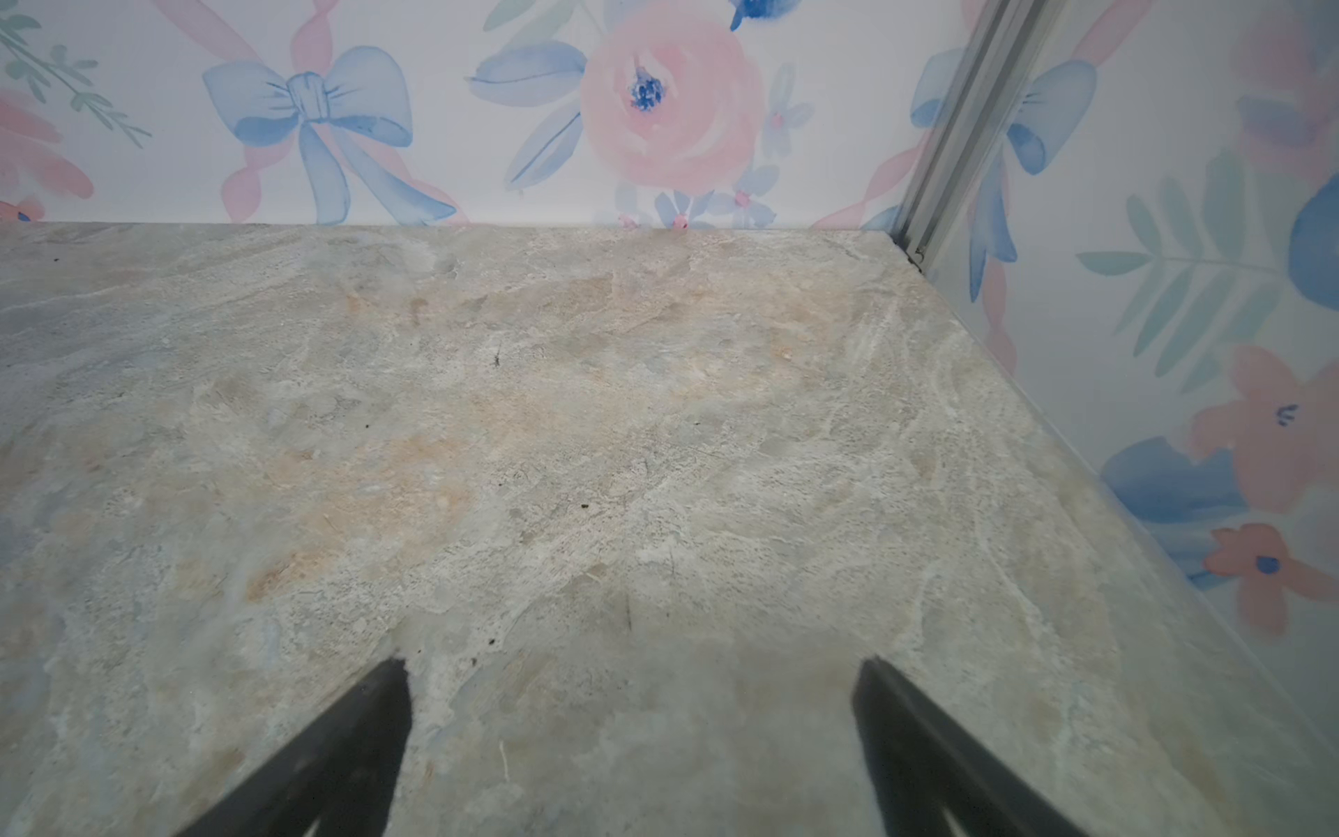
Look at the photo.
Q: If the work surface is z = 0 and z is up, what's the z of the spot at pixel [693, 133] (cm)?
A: 5.7cm
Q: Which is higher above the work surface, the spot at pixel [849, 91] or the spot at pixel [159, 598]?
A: the spot at pixel [849, 91]
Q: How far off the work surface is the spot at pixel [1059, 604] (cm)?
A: 0.0cm
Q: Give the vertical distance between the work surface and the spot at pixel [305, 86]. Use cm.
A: 8.5cm
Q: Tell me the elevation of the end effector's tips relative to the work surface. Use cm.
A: 8.1cm
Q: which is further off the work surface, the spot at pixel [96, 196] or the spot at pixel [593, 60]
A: the spot at pixel [593, 60]
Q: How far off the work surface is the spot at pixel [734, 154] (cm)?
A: 4.3cm
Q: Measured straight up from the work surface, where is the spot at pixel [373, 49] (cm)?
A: 10.6cm
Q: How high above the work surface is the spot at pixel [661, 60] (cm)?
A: 10.2cm
